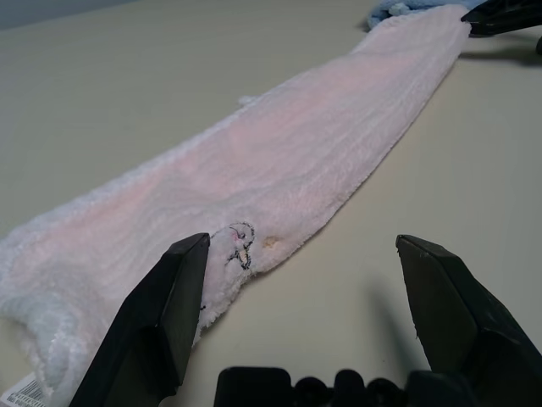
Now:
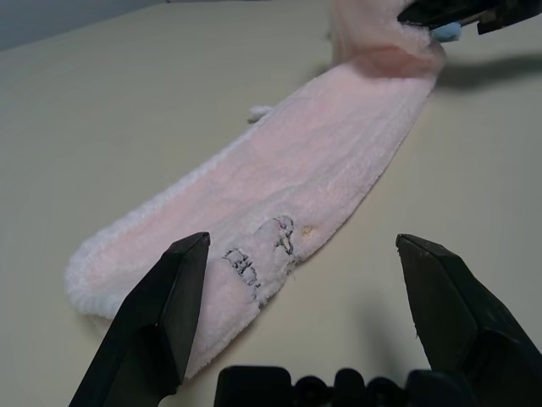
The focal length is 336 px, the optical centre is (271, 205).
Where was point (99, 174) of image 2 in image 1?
[68, 155]
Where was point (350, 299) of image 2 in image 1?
[307, 327]
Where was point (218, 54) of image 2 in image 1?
[220, 38]
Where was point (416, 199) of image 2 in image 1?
[402, 214]
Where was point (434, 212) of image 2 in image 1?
[420, 231]
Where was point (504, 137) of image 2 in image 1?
[512, 151]
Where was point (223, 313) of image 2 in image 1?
hidden
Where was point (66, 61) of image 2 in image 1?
[66, 34]
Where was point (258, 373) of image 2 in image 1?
on the gripper
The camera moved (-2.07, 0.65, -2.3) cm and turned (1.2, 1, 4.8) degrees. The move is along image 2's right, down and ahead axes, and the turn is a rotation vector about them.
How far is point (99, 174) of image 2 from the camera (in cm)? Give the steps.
Same point in image 1: (68, 155)
Lens distortion: small
Without the rotation = (68, 155) rotated by (-1.2, -1, -4.8) degrees = (57, 179)
Shift in x = 57 - 99 = -42 px
Pixels from centre = 57 - 271 = -214 px
Depth = (focal length * move right - pixels from centre * move ahead) / shift = (336 * (-2.07) - (-214) * (-2.3)) / (-42) = (-695.52 - 492.2) / (-42) = -1187.72 / (-42) = 28.3 cm
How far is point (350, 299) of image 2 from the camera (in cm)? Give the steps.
Same point in image 1: (307, 327)
Lens distortion: small
Without the rotation = (307, 327) rotated by (-1.2, -1, -4.8) degrees = (312, 332)
Shift in x = 312 - 350 = -38 px
Pixels from centre = 312 - 271 = 41 px
Depth = (focal length * move right - pixels from centre * move ahead) / shift = (336 * (-2.07) - 41 * (-2.3)) / (-38) = (-695.52 - (-94.3)) / (-38) = -601.22 / (-38) = 15.8 cm
